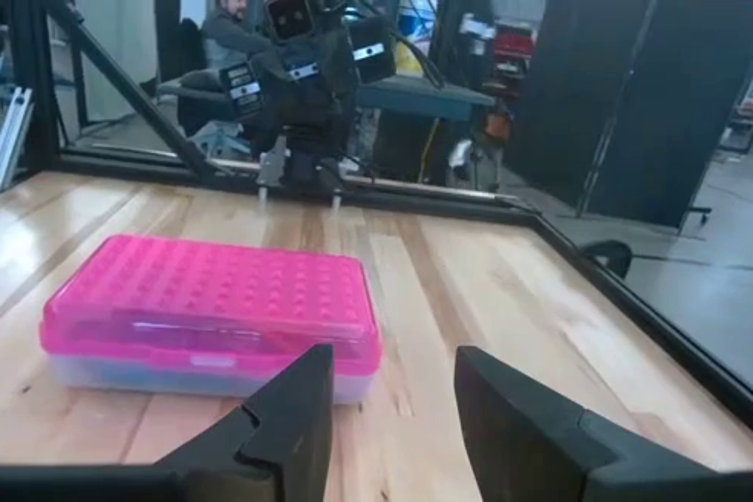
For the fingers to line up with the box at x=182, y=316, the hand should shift 11.1 cm left.
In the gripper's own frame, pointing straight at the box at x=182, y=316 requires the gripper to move down.
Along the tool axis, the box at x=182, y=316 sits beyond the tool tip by 17.8 cm.
